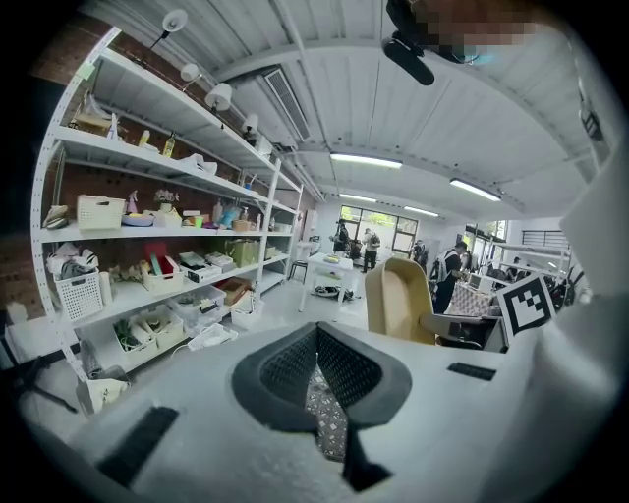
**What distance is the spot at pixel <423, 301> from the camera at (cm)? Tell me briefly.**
Estimated at 22 centimetres.

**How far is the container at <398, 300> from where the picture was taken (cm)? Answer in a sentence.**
It's roughly 24 centimetres from the lens.

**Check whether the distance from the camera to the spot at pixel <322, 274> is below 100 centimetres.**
no

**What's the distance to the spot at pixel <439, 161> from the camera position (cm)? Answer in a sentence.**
I'd estimate 201 centimetres.

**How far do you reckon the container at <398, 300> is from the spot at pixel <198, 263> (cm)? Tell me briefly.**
Just about 142 centimetres.

